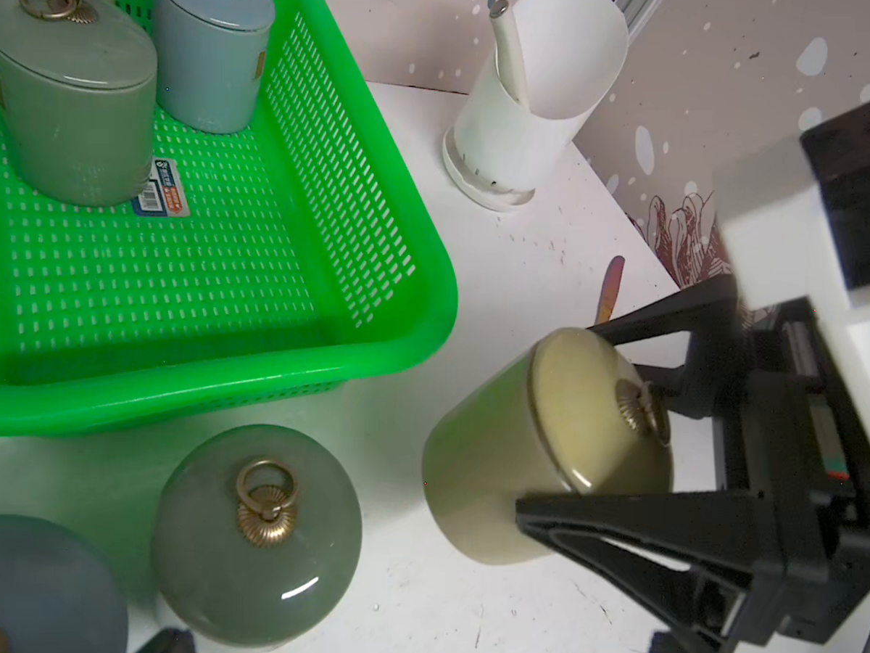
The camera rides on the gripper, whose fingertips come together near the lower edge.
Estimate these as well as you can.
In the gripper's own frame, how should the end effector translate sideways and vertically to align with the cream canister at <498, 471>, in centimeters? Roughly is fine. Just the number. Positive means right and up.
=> 3, -3
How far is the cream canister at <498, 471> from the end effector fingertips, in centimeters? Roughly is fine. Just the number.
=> 10
